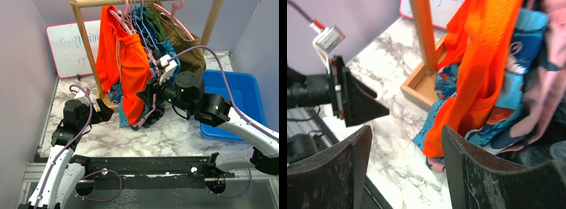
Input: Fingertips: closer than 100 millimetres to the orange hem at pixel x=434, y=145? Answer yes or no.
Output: No
